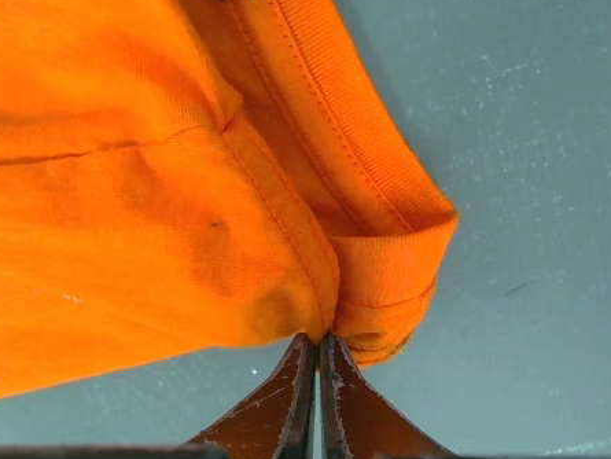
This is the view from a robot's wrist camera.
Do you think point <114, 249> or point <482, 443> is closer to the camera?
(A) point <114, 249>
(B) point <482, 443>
(A) point <114, 249>
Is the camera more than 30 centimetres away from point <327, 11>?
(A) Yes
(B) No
(B) No
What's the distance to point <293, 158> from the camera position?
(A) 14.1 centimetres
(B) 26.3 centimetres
(A) 14.1 centimetres
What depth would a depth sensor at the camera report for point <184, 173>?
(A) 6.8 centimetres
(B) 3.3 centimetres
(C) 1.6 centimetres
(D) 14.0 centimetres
(D) 14.0 centimetres
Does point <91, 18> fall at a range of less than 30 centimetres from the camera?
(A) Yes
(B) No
(A) Yes
